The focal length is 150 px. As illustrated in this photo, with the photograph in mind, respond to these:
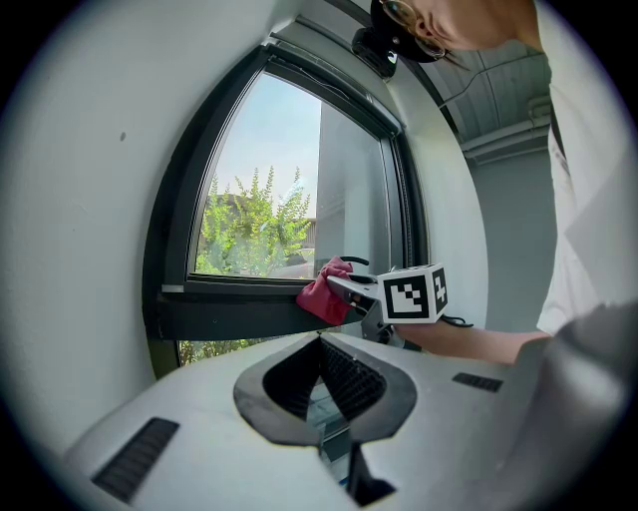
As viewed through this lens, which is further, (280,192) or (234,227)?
(280,192)

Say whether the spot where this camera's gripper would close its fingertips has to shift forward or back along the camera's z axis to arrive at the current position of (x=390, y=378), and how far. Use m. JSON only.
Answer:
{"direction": "back", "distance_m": 0.060}

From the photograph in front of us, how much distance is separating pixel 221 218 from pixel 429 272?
0.368 metres

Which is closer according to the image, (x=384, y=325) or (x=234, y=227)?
(x=384, y=325)

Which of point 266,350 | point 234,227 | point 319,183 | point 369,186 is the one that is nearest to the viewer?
point 266,350

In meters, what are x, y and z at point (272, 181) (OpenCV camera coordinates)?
(-0.112, -0.198, 0.361)

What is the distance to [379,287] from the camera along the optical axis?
0.178 m

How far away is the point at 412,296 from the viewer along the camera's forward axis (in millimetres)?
151

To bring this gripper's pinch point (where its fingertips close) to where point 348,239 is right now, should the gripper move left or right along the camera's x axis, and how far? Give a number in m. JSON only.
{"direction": "right", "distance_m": 0.111}

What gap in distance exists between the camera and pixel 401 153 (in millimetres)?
583

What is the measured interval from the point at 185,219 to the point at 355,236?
512mm

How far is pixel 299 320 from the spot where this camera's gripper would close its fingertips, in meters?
0.176

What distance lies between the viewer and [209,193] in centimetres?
26.6

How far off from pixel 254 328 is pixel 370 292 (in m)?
0.192

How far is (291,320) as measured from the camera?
0.260 metres

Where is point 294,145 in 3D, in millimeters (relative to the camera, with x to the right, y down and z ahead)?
(-65, -347, 402)

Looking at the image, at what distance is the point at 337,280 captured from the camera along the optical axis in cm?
26.2

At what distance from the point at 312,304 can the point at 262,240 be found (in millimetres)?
193

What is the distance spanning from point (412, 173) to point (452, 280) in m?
0.486

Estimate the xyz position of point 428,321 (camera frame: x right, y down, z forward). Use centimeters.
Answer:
(12.6, 7.3, 13.9)

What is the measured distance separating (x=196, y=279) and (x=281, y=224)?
238 mm

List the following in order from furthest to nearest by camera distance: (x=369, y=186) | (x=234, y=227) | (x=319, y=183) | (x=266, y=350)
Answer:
1. (x=369, y=186)
2. (x=319, y=183)
3. (x=234, y=227)
4. (x=266, y=350)

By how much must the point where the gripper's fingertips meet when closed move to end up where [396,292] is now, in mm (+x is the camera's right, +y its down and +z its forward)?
(87, -11, 54)

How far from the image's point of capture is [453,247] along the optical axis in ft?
1.452

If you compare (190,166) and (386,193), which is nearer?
(190,166)

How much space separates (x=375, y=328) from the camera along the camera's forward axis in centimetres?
19.0

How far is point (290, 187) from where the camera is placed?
1.297ft
